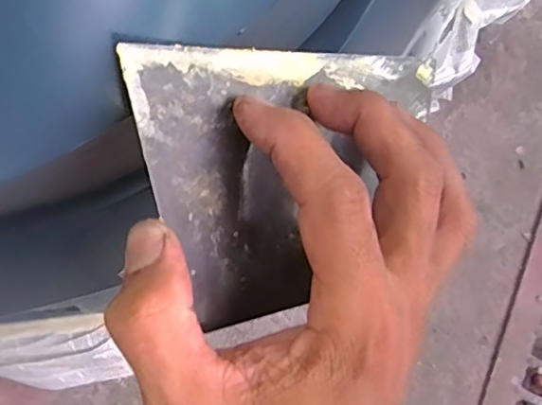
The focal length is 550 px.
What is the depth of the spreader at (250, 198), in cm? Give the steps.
Edges: (121, 79), (433, 79)
Real size ≈ 12.2 cm
Size in the image = 433 − 121 = 312 px
Distance = focal length × real size / size in the image = 550 × 12.2 / 312 = 21.5 cm
